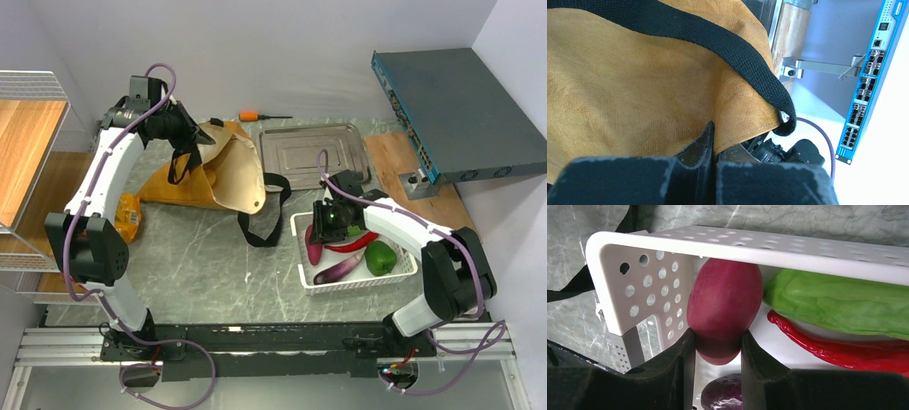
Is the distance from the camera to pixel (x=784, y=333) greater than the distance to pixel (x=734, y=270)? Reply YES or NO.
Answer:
YES.
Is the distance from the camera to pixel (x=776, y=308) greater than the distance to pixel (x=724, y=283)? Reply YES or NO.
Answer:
YES.
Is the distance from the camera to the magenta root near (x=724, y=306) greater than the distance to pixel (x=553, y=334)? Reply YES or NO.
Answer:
NO.
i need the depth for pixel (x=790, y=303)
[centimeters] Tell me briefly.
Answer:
I'd say 12.8 cm.
